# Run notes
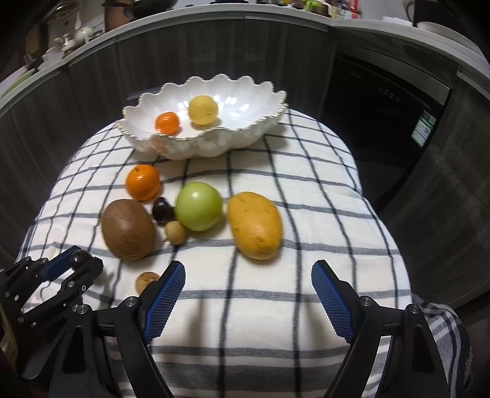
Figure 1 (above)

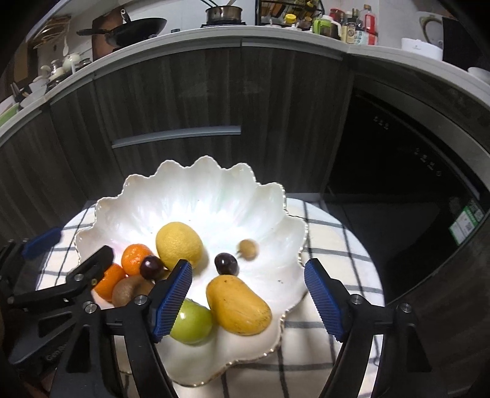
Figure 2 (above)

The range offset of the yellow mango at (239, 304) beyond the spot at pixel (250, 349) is 2.6 centimeters.
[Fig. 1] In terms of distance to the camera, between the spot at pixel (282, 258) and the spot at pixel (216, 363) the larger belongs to the spot at pixel (282, 258).
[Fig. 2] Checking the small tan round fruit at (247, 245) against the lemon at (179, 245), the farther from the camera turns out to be the small tan round fruit.
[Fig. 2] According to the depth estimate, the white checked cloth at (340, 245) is 25.4 centimeters from the camera.
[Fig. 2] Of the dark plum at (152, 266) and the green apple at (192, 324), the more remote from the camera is the dark plum.
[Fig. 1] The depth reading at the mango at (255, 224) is 16.0 centimeters.
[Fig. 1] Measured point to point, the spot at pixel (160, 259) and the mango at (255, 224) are 10.1 centimeters apart.
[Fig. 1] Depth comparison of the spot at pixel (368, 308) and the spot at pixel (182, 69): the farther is the spot at pixel (182, 69).
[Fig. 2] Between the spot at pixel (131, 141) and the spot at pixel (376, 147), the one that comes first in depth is the spot at pixel (376, 147).
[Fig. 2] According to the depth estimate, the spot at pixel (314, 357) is 15.1 centimeters from the camera.
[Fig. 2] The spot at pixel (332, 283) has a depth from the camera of 7.9 centimeters.
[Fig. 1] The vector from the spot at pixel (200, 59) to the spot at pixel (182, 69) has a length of 9.6 centimeters.
